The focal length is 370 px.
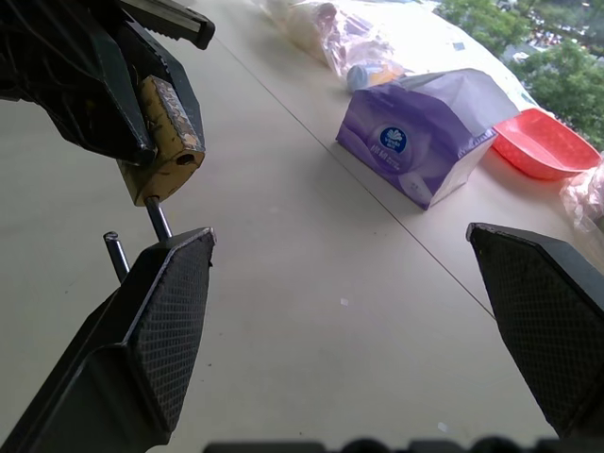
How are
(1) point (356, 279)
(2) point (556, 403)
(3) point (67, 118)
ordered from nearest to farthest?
(2) point (556, 403), (3) point (67, 118), (1) point (356, 279)

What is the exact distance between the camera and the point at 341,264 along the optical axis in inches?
11.36

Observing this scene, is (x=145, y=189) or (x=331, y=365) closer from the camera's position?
(x=145, y=189)

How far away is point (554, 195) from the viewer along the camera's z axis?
0.40 metres

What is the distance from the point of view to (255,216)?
30.0 centimetres

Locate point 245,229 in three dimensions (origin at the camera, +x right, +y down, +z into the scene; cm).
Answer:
(-4.0, 0.3, 28.7)

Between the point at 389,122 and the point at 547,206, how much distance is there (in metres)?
0.22

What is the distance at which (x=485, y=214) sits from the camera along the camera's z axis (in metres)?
0.36

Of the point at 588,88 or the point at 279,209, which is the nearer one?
the point at 279,209

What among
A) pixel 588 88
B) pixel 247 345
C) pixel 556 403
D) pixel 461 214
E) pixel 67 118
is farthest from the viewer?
pixel 588 88

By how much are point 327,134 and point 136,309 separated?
1.118 ft

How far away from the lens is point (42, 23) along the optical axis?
89mm

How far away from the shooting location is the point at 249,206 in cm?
30.5

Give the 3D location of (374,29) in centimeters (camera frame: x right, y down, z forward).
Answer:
(8.6, -21.9, 41.1)

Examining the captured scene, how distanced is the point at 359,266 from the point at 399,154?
99 mm

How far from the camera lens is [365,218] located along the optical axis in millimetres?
327

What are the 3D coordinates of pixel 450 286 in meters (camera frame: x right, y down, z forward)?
(0.123, 0.048, 0.298)

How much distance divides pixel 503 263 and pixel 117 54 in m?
0.11

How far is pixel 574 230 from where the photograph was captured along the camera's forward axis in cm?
37.7

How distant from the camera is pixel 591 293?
0.205 feet

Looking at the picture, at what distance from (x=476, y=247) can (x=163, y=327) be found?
79 millimetres

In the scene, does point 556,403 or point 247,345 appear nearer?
point 556,403
